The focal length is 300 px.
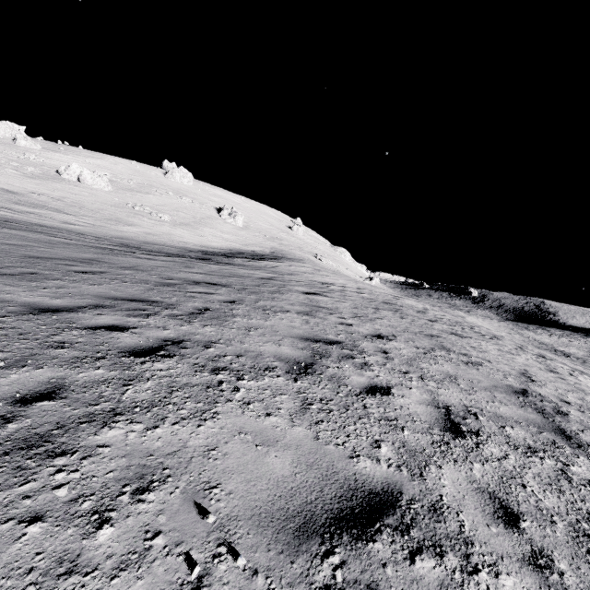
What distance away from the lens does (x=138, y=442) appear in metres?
2.28

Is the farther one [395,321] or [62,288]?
[395,321]

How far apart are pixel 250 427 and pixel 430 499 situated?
164cm

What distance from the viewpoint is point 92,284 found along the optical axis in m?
6.95

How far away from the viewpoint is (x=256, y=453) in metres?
2.46

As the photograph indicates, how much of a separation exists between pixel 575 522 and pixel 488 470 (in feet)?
2.26

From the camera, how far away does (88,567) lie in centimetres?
143

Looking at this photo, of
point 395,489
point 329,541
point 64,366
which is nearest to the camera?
point 329,541

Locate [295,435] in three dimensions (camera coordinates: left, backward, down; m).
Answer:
(0.00, -2.82, 1.34)

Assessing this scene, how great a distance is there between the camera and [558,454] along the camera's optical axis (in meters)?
3.82

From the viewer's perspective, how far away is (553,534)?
94.7 inches

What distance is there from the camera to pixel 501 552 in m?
2.10

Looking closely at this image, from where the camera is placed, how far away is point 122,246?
1798 cm

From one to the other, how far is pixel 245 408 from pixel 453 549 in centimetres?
196

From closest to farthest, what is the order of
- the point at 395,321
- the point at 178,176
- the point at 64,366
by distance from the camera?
the point at 64,366
the point at 395,321
the point at 178,176

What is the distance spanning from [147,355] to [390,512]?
316 centimetres

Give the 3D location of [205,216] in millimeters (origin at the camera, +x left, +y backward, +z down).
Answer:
(17262, -56656, -15138)

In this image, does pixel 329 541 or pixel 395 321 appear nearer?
pixel 329 541

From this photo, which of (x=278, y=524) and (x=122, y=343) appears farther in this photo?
(x=122, y=343)

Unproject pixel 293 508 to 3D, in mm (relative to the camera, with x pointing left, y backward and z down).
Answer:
(9, -2023, 1464)

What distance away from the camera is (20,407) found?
239 cm

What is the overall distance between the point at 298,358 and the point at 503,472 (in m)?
2.90

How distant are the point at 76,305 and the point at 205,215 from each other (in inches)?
2208
